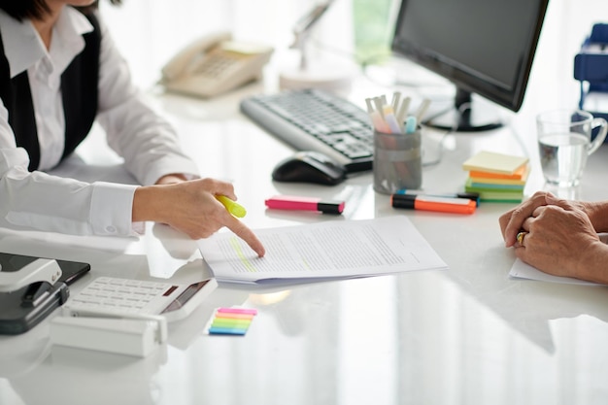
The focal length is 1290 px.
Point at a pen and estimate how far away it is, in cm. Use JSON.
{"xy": [433, 203], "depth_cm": 177.2}
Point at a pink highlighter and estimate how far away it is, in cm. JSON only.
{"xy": [305, 204], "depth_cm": 177.9}
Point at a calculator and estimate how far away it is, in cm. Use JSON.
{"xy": [137, 298], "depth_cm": 149.5}
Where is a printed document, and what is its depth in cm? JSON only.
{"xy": [321, 251], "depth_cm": 164.6}
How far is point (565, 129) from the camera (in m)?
1.87
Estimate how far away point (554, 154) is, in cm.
182.7
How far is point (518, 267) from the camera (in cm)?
159.2
